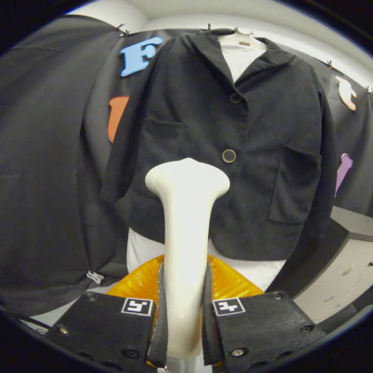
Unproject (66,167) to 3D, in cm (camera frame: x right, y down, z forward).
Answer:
(-58.8, -10.6, 65.8)

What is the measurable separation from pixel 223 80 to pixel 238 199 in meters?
0.252

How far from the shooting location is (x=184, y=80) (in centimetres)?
26.2

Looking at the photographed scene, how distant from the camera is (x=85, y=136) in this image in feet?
2.297

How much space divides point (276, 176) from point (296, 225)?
11.6cm

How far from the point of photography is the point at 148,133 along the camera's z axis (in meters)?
0.283

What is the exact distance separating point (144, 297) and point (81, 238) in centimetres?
103.1

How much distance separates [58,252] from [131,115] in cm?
100.2

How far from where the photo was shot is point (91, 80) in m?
0.575

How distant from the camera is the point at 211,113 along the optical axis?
0.869 ft

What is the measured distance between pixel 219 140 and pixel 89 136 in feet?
2.339

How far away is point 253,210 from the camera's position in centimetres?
26.7

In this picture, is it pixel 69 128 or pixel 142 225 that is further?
pixel 69 128

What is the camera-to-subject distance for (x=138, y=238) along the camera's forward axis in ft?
0.977

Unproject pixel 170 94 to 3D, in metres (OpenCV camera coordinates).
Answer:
(-0.030, -0.202, 0.272)

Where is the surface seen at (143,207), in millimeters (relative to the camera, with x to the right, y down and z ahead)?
(-76, 43, 287)

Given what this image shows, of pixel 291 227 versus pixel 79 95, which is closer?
pixel 291 227

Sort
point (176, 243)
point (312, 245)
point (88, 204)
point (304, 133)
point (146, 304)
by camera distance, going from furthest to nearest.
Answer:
1. point (88, 204)
2. point (312, 245)
3. point (304, 133)
4. point (176, 243)
5. point (146, 304)

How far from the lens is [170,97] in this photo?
0.894ft

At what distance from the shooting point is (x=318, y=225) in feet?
0.880

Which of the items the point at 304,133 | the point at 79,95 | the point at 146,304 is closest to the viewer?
the point at 146,304

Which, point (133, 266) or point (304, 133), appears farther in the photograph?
point (133, 266)

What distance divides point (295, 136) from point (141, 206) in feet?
1.041
